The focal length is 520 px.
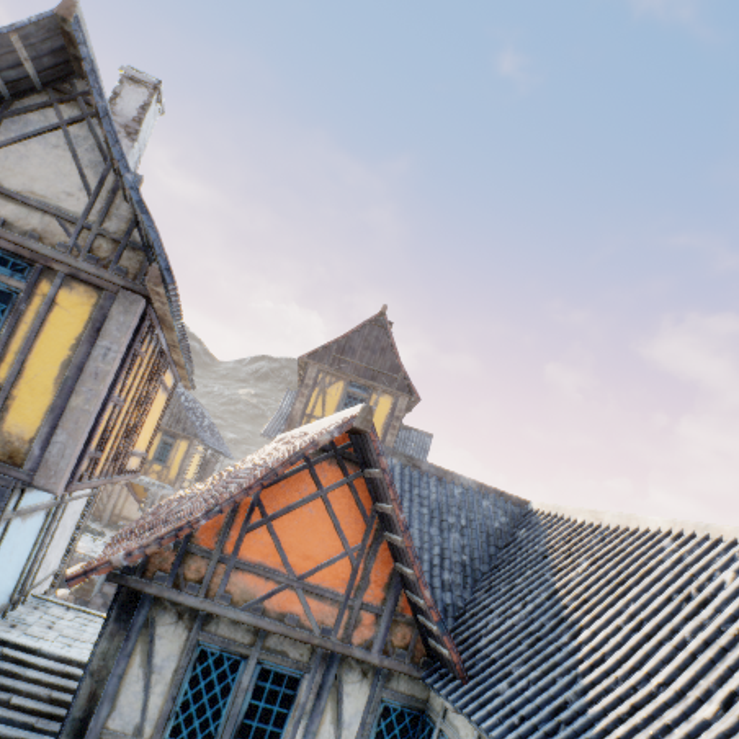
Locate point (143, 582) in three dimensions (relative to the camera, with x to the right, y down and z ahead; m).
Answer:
(-2.80, 2.64, 6.05)

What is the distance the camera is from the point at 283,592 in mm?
6589

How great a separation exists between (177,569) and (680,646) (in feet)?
18.3

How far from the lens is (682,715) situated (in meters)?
4.66

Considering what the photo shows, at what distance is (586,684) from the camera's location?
17.9 feet

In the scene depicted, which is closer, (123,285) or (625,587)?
(625,587)

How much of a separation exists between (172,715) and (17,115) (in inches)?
340

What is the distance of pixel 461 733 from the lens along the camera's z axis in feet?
21.1

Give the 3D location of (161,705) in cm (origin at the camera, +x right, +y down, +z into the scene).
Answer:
(-274, 441, 637)

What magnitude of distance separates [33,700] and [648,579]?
28.4 ft

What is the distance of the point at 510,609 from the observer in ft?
24.7

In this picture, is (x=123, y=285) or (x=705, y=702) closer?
(x=705, y=702)

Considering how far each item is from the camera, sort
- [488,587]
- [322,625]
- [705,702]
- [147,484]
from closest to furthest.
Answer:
[705,702]
[322,625]
[488,587]
[147,484]

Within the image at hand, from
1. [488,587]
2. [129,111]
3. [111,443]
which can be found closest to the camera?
[488,587]

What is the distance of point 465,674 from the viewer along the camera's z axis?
637 cm

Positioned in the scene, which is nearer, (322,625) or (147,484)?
(322,625)

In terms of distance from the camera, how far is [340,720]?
6.96 m

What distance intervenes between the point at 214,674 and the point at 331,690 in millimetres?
1623

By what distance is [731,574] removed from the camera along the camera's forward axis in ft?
19.7

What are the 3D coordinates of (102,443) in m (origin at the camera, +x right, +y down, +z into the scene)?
(-4.35, 1.23, 8.04)

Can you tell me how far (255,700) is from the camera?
6726 millimetres

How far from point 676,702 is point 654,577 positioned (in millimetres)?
1931

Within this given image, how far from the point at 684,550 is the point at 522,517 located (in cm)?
365
